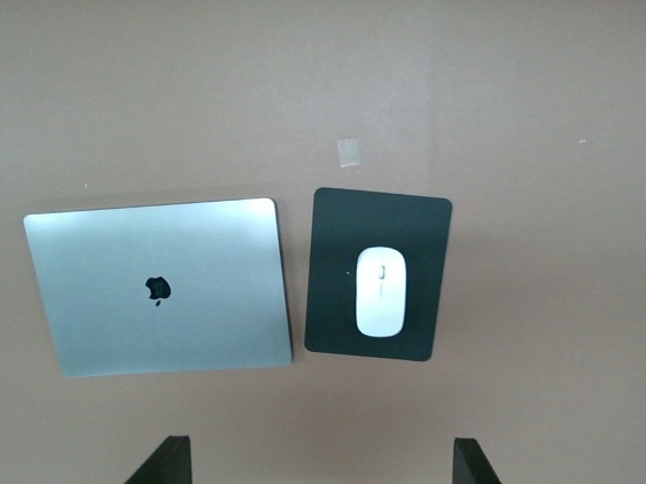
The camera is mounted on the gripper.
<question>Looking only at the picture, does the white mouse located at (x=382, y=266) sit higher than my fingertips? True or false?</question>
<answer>True.</answer>
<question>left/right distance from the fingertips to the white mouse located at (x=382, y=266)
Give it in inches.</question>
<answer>It comes to 1.8 inches to the right.</answer>
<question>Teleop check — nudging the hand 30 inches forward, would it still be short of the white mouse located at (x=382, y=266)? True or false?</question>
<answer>false</answer>
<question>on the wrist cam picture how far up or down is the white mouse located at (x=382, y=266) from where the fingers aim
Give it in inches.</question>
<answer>Roughly 1.8 inches up.</answer>
